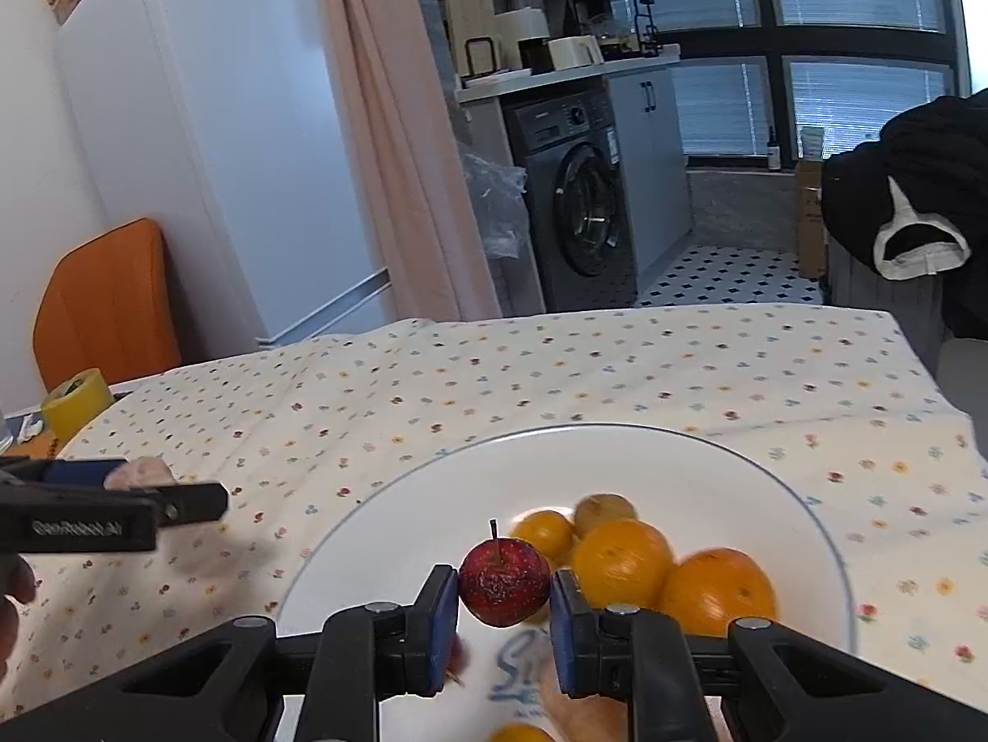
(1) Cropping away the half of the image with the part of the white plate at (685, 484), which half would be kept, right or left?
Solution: left
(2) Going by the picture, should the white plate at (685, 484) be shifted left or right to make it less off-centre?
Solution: left
